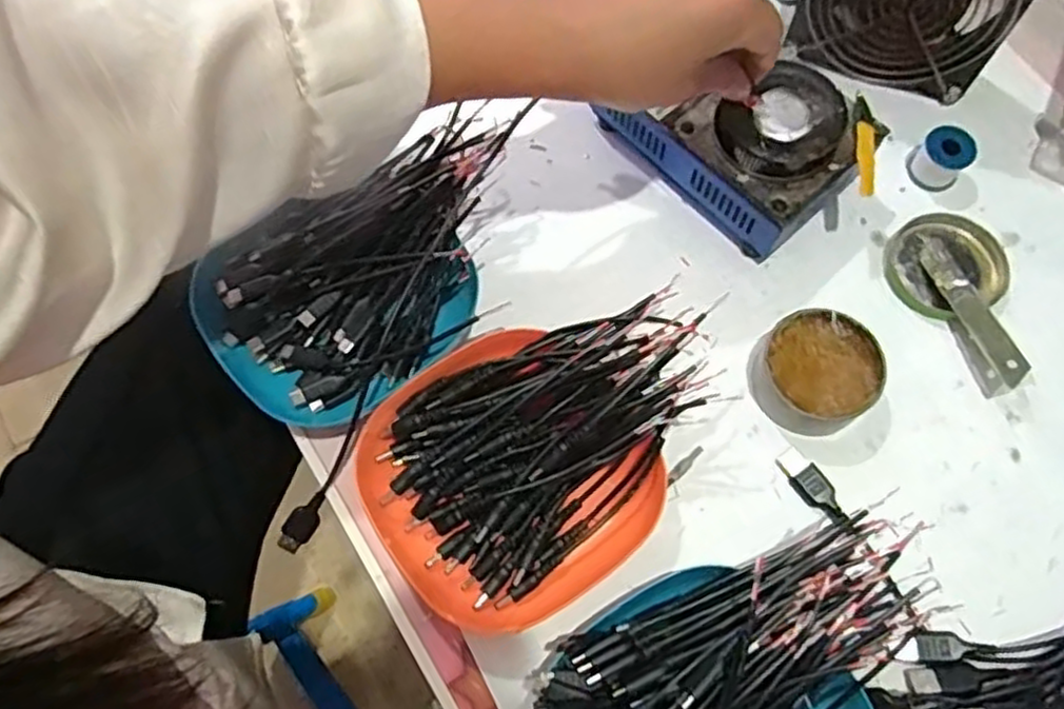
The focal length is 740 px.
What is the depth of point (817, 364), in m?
0.395
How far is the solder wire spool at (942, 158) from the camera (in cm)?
45.8
